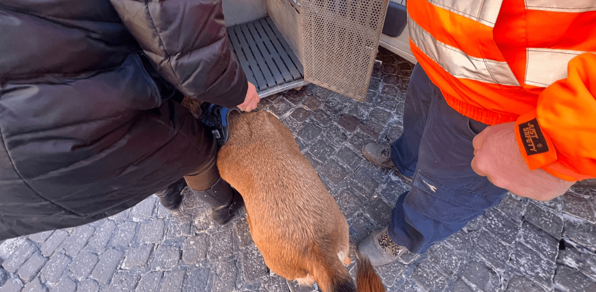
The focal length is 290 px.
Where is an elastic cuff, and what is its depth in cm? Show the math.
Position in the image: (534, 142)
Edges: (522, 115), (544, 165)
Apparent span = sqrt((544 - 522)**2 + (165 - 115)**2) = 55 px
Physical span ~ 9.0 cm
Depth = focal length * physical span / apparent span = 290 * 9.0 / 55 = 47.5 cm
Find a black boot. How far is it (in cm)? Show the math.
Position in the image: (221, 201)
Edges: (209, 188), (234, 212)
Apparent span = sqrt((234 - 209)**2 + (212 - 188)**2) = 35 px
Physical span ~ 14.8 cm
Depth = focal length * physical span / apparent span = 290 * 14.8 / 35 = 122.6 cm
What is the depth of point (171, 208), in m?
1.360
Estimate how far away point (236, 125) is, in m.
1.112
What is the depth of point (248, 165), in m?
0.982
